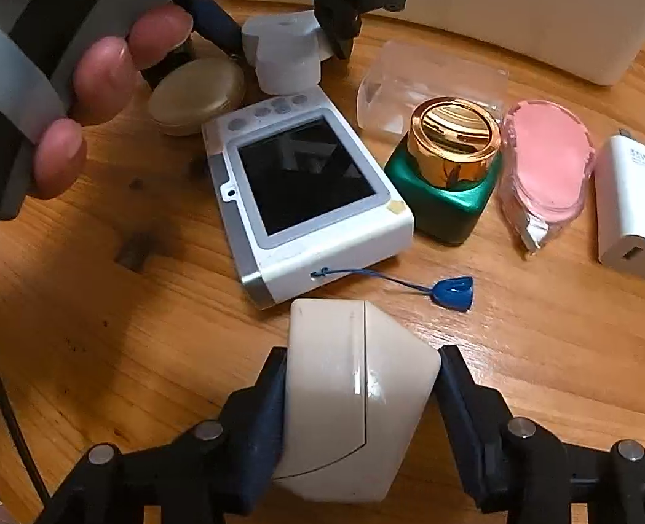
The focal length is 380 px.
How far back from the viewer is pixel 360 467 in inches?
3.59

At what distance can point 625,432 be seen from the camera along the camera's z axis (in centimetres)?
9.7

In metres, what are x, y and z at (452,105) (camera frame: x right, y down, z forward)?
(0.042, -0.052, 0.113)

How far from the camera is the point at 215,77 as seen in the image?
0.551 feet

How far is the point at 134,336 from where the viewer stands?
13.4 cm

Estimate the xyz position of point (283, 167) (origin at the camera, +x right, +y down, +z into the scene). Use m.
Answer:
(-0.014, -0.032, 0.127)

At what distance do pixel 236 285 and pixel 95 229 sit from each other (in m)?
0.08

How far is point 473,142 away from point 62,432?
191 mm

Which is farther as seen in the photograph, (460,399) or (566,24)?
(566,24)

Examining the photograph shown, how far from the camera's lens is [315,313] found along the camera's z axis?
0.350 ft

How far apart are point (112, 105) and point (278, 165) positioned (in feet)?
0.21

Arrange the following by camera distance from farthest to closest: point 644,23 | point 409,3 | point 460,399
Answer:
point 409,3, point 644,23, point 460,399

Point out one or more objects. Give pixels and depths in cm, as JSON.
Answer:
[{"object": "cream angular plastic case", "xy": [355, 402], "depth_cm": 9.5}, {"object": "gold lid", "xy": [447, 169], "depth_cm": 10.9}, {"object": "white charger block", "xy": [644, 212], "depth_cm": 10.5}]

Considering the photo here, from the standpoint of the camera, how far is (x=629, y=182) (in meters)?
0.11

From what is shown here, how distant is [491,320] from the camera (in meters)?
0.12

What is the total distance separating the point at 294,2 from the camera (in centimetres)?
21.2

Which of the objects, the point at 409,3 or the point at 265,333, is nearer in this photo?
the point at 265,333

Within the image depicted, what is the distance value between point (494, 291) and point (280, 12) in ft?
0.72
